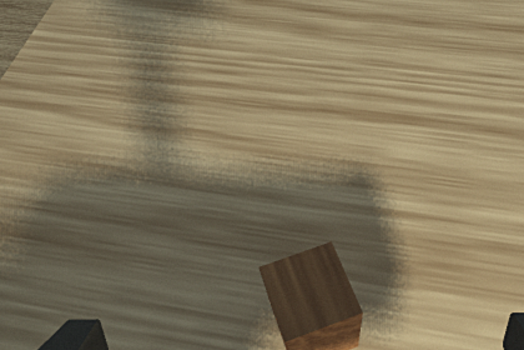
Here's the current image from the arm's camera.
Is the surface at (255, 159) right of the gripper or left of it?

Left

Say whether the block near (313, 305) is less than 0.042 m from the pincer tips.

No

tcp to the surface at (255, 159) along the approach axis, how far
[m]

0.167 m

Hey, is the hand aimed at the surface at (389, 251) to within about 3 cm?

No

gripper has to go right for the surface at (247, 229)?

No

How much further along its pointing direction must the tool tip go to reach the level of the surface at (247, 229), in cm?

12.6 cm

